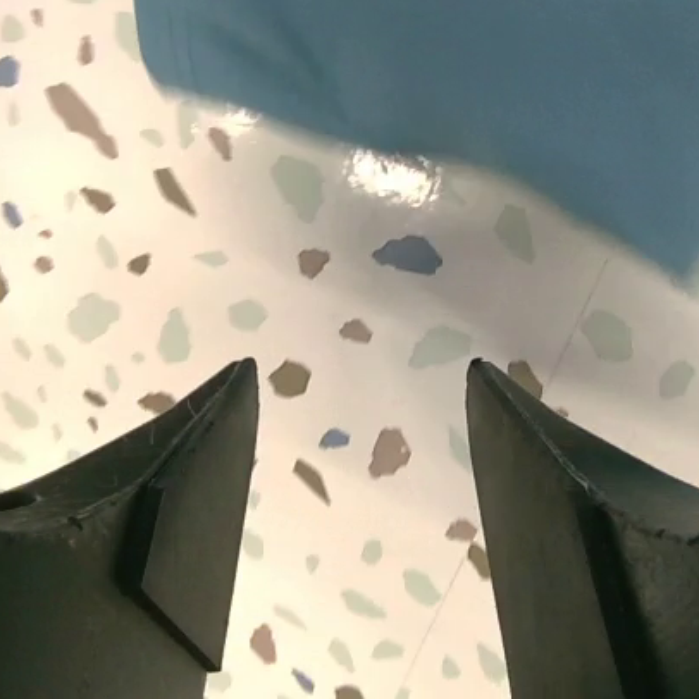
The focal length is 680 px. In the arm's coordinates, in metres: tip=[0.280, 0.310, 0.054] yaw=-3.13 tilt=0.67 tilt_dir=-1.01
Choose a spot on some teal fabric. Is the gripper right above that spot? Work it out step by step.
Teal fabric: pixel (600, 37)
Going straight down, the gripper lands at: (428, 309)
Gap right in the image ≈ 0.040 m
Gap up in the image ≈ 0.073 m
Image right, in the arm's axes = (cos(yaw), sin(yaw)) = (cos(-3.13), sin(-3.13)) = (-1.000, -0.012)
Image up, in the arm's axes = (-sin(yaw), cos(yaw)) = (0.012, -1.000)
Move = gap right × image right + gap up × image up = 0.040 × (-1.000, -0.012) + 0.073 × (0.012, -1.000) = (-0.039, -0.073) m
Target = tip + move = (0.280, 0.310) + (-0.039, -0.073) = (0.241, 0.237) m
Distance to move = √((-0.039)² + (-0.073)²) = 0.083 m
Lined up (within 0.02 m)? 0.083 ≥ 0.02, so no
